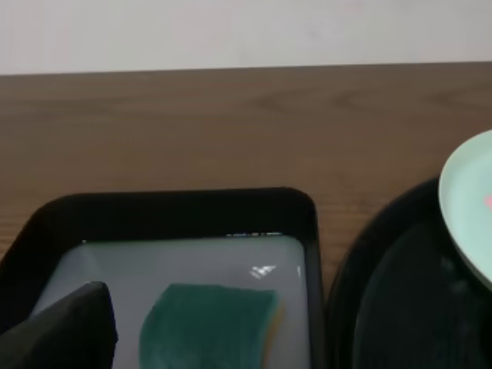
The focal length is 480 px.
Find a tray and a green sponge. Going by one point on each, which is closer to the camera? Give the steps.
Tray: pixel (407, 300), depth ≈ 28.8 cm
Green sponge: pixel (210, 322), depth ≈ 24.6 cm
Compare the depths: 24.6 < 28.8
Closer to the camera: green sponge
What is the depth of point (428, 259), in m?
0.32
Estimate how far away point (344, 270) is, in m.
0.30
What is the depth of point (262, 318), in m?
0.25
